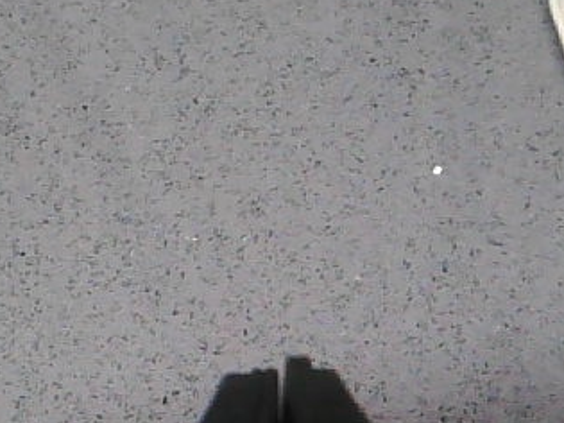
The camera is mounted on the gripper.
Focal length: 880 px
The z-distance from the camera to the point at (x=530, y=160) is 387 millimeters.
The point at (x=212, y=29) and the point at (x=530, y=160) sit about 173 millimeters from each other.
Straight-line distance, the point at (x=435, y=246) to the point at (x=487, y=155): 51 millimeters.
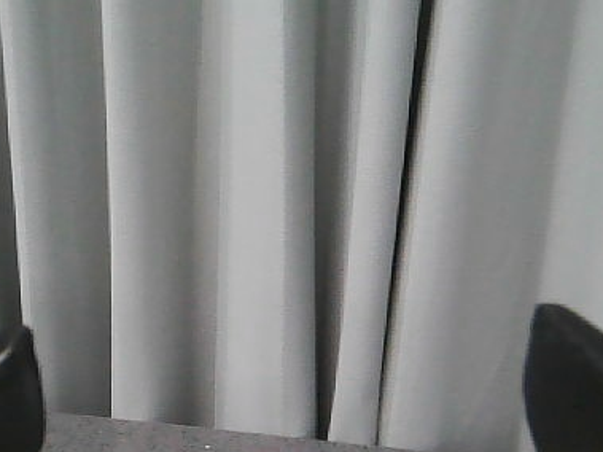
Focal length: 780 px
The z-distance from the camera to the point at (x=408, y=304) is 648 millimeters.
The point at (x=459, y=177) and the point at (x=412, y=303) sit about 110 millimeters from each other.
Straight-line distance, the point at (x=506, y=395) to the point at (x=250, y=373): 224 millimeters.
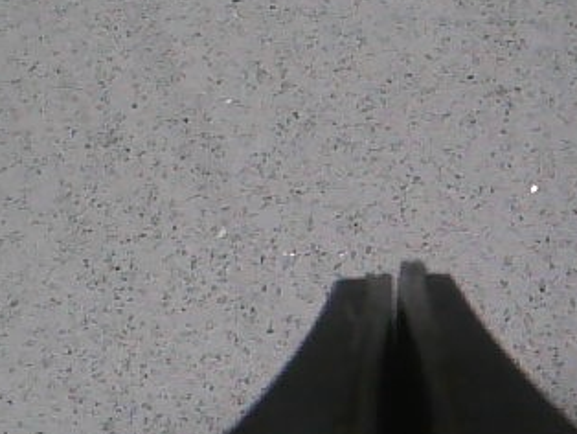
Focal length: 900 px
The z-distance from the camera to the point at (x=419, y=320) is 105 millimeters.
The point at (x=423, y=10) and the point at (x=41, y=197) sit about 212 millimeters from each other.
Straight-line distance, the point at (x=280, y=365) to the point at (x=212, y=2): 210 millimeters.
